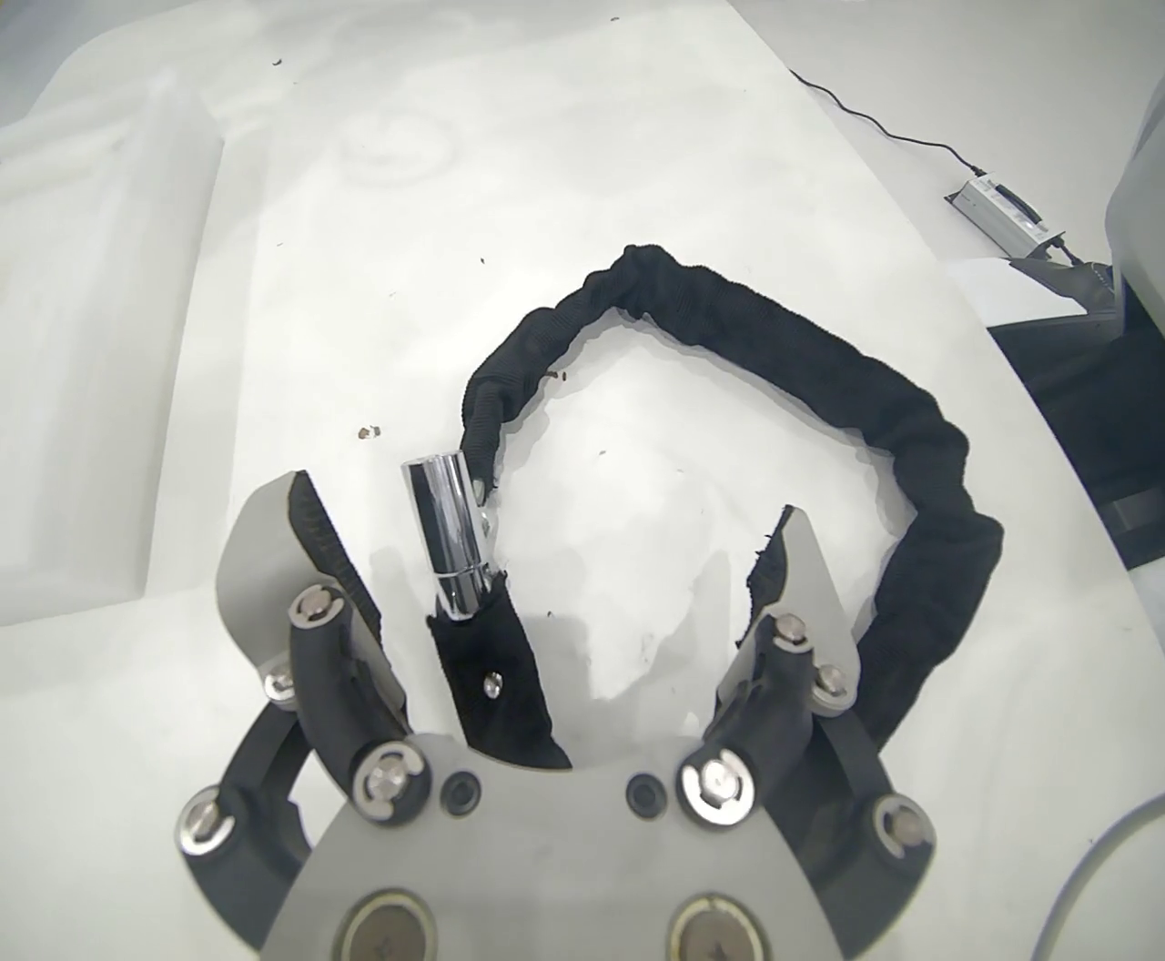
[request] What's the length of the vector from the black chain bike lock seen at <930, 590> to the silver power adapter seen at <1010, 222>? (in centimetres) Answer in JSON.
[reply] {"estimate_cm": 149.6}
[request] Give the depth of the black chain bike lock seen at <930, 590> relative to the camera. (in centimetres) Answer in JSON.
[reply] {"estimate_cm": 13.3}
